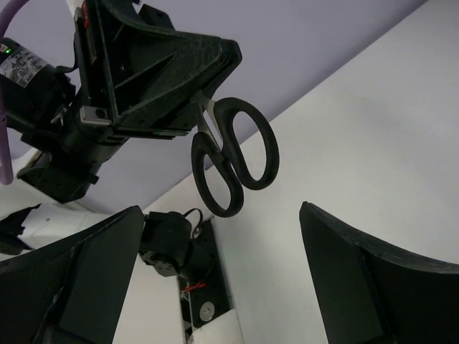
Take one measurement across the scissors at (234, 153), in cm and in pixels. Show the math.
Real size ≈ 6.6 cm
Edges: (234, 98), (236, 214)
Size in pixels = √((236 − 234)² + (214 − 98)²) = 116 px
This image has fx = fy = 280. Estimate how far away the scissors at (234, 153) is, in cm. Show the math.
Depth = focal length × real size / size in pixels = 280 × 6.6 / 116 = 15.9 cm
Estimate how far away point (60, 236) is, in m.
0.439
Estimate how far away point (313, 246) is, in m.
0.129
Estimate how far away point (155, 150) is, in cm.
70.3
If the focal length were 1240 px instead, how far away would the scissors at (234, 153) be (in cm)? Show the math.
Depth = focal length × real size / size in pixels = 1240 × 6.6 / 116 = 70.6 cm
